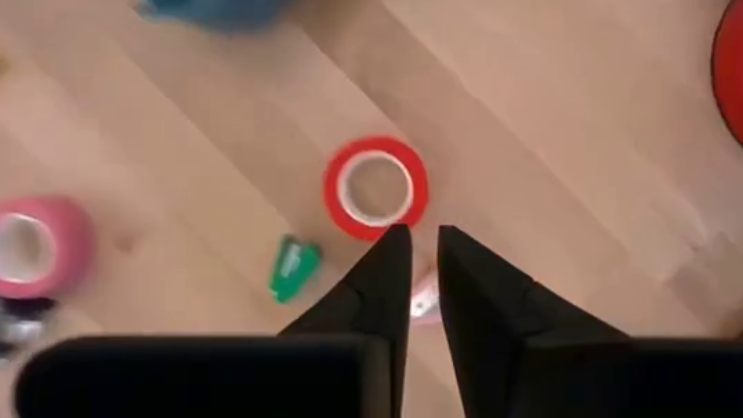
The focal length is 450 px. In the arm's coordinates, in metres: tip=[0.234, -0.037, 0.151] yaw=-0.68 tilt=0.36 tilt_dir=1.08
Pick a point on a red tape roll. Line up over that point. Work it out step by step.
Red tape roll: pixel (376, 188)
Going straight down, the gripper lands at: (421, 196)
Gap right in the image ≈ -0.029 m
Gap up in the image ≈ 0.005 m
Image right, in the arm's axes = (cos(yaw), sin(yaw)) = (cos(-0.68), sin(-0.68)) = (0.778, -0.629)
Image up, in the arm's axes = (-sin(yaw), cos(yaw)) = (0.629, 0.778)
Move = gap right * image right + gap up * image up = -0.029 * (0.778, -0.629) + 0.005 * (0.629, 0.778) = (-0.019, 0.022) m
Target = tip + move = (0.234, -0.037) + (-0.019, 0.022) = (0.215, -0.015) m
Distance to move = sqrt((-0.019)^2 + 0.022^2) = 0.029 m
Already lined up (within 0.02 m)? 0.029 >= 0.02, so no
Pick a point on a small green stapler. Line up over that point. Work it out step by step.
Small green stapler: pixel (294, 265)
Going straight down, the gripper lands at: (421, 196)
Gap right in the image ≈ -0.077 m
Gap up in the image ≈ -0.042 m
Image right, in the arm's axes = (cos(yaw), sin(yaw)) = (cos(-0.68), sin(-0.68)) = (0.778, -0.629)
Image up, in the arm's axes = (-sin(yaw), cos(yaw)) = (0.629, 0.778)
Move = gap right * image right + gap up * image up = -0.077 * (0.778, -0.629) + (-0.042) * (0.629, 0.778) = (-0.086, 0.016) m
Target = tip + move = (0.234, -0.037) + (-0.086, 0.016) = (0.148, -0.021) m
Distance to move = sqrt((-0.086)^2 + 0.016^2) = 0.087 m
Already lined up (within 0.02 m)? 0.087 >= 0.02, so no
